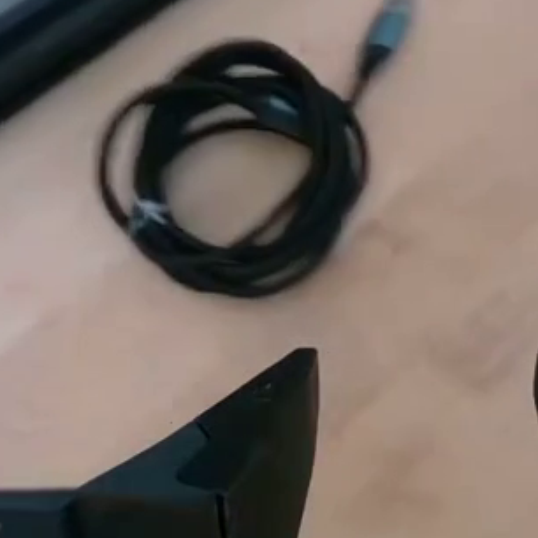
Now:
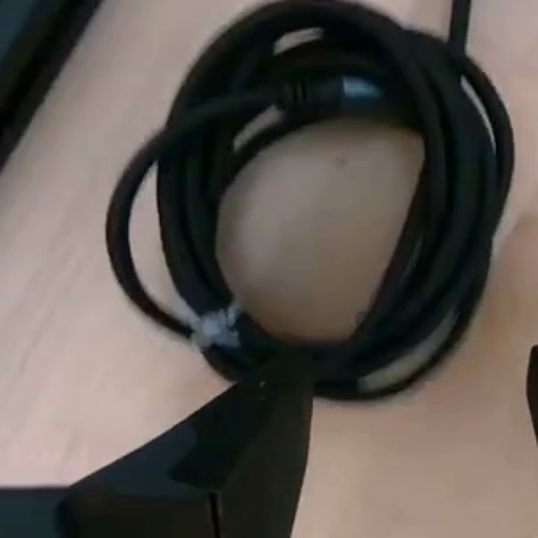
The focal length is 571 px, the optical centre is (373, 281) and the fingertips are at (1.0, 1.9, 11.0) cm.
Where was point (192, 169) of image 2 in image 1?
[168, 122]
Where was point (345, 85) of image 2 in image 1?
[272, 99]
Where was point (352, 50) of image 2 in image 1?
[281, 82]
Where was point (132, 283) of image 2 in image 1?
[102, 181]
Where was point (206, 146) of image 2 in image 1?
[179, 113]
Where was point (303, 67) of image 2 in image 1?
[249, 84]
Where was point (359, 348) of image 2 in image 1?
[236, 255]
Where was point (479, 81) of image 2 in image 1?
[354, 130]
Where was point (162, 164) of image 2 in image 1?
[153, 110]
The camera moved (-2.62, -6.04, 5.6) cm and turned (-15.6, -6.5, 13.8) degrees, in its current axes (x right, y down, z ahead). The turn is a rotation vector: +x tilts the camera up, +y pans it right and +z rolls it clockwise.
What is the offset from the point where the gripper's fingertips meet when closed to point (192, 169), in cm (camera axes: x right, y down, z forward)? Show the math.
Match in image 1: (168, 122)
Lens distortion: small
Without the rotation = (168, 122) rotated by (15.6, 6.5, -13.8) degrees = (167, 1)
Disparity in y = 1 − 169 = -168 px
Pixels from centre = 1 − 281 = -280 px
Depth = (focal length × move down − pixels from centre × move ahead) / disparity = (571 × (-6.04) − (-280) × 5.6) / (-168) = (-3448.84 − (-1568)) / (-168) = -1880.84 / (-168) = 11.2 cm
Right of the camera = (x − centre x) × depth / focal length = (192 − 373) × 11.2 / 571 = -3.6 cm
Down from the camera = (y − centre y) × depth / focal length = (169 − 281) × 11.2 / 571 = -2.2 cm
From the fingertips = (right, down, depth) − fingertips = (-3.6, -2.2, 11.2) − (1.0, 1.9, 11.0) = (-4.6, -4.1, 0.2) cm
Would the fingertips close on that exact spot? no
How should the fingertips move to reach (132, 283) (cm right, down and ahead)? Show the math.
Match in image 1: (102, 181)
Lens distortion: small
Without the rotation = (102, 181) rotated by (15.6, 6.5, -13.8) degrees = (126, 84)
Disparity in y = 84 − 283 = -199 px
Pixels from centre = 84 − 281 = -197 px
Depth = (focal length × move down − pixels from centre × move ahead) / disparity = (571 × (-6.04) − (-197) × 5.6) / (-199) = (-3448.84 − (-1103.2)) / (-199) = -2345.64 / (-199) = 11.8 cm
Right of the camera = (x − centre x) × depth / focal length = (132 − 373) × 11.8 / 571 = -5.0 cm
Down from the camera = (y − centre y) × depth / focal length = (283 − 281) × 11.8 / 571 = 0.0 cm
From the fingertips = (right, down, depth) − fingertips = (-5.0, 0.0, 11.8) − (1.0, 1.9, 11.0) = (-6.0, -1.9, 0.8) cm
Would the fingertips close on that exact spot? no
